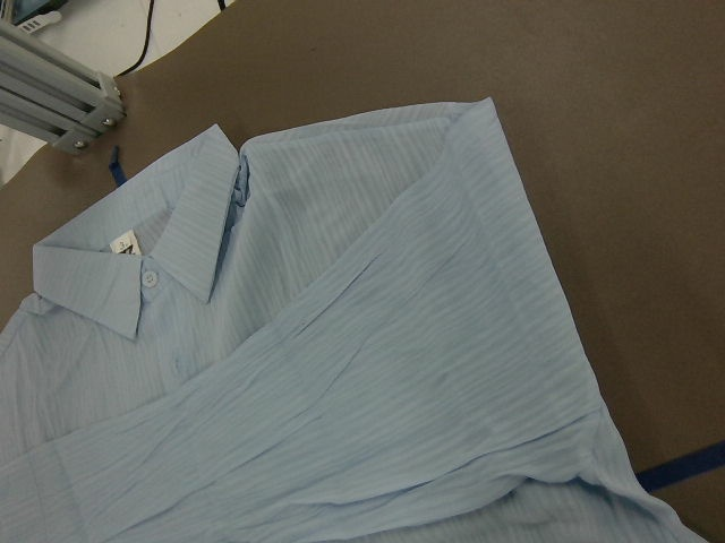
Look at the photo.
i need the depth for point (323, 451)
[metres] 0.309
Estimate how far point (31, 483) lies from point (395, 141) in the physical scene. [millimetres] 378
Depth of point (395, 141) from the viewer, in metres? 0.326
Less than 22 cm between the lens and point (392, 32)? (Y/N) N
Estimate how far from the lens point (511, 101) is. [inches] 11.9
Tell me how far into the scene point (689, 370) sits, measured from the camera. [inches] 9.8
